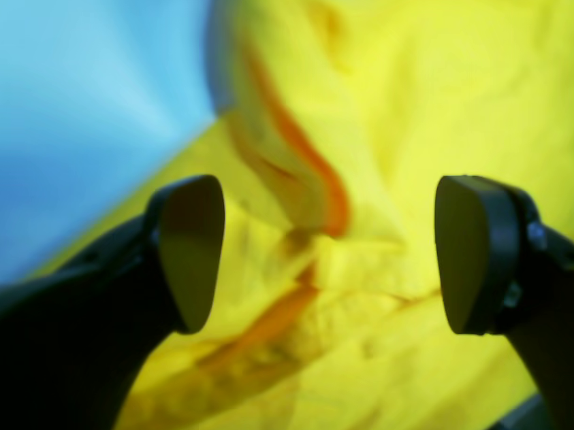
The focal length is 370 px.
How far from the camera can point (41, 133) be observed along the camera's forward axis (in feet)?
0.504

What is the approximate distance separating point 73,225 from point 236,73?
93 mm

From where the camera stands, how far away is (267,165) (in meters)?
0.180

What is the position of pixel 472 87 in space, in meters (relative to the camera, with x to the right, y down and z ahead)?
(0.114, -0.079, 0.216)

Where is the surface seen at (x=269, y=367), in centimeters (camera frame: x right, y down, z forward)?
(-0.8, 7.4, 18.1)

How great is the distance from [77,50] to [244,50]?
0.212 feet

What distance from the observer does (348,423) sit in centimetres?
19.4

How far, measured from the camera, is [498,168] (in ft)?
0.742

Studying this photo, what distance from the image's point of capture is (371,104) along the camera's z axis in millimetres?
194

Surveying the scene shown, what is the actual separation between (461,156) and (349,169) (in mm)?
81

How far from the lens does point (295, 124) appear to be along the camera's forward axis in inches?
6.93

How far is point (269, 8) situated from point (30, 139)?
0.365 ft

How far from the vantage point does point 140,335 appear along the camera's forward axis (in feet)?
0.273

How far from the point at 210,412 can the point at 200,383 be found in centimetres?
1.4

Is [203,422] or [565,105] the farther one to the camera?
[565,105]

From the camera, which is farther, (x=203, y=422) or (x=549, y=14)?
(x=549, y=14)

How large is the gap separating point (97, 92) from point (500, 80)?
22.4cm

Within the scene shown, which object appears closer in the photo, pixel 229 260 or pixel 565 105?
pixel 229 260

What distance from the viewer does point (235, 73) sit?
0.172 meters

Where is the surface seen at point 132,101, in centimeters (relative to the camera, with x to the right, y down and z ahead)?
(-6.2, -4.7, 16.2)

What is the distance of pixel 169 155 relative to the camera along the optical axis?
0.169m
